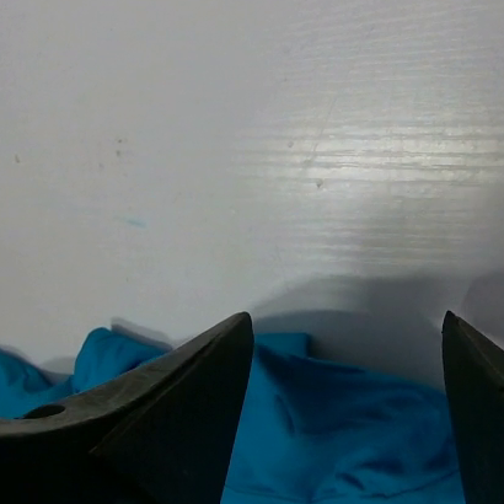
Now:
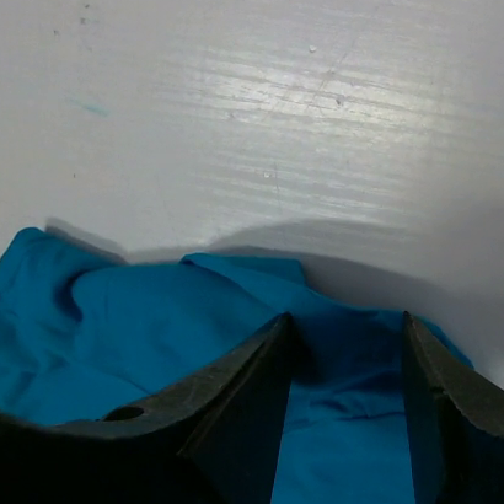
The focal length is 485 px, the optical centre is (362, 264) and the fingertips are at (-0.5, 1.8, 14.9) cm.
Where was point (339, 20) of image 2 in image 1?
[307, 115]
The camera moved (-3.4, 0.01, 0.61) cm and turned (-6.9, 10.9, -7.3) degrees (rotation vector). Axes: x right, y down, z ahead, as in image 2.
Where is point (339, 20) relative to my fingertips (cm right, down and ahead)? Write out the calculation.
In image 1: (307, 115)
Lens distortion: small
With the camera's turn undone = (307, 115) rotated by (6.9, -10.9, 7.3) degrees = (231, 28)
Shift in x = 231 - 339 = -108 px
Pixels from centre = 231 - 362 = -131 px
Depth = (focal length × move right - pixels from centre × move ahead) / shift = (485 × (-3.4) - (-131) × 0.61) / (-108) = (-1649 - (-79.91)) / (-108) = -1569.09 / (-108) = 14.5 cm
Right of the camera = (x - centre x) × depth / focal length = (339 - 362) × 14.5 / 485 = -0.7 cm
Down from the camera = (y - centre y) × depth / focal length = (20 - 264) × 14.5 / 485 = -7.3 cm
Offset = (right, down, depth) - fingertips = (-0.7, -7.3, 14.5) - (-0.5, 1.8, 14.9) = (-0.2, -9.1, -0.4) cm
Would the fingertips close on that exact spot? no
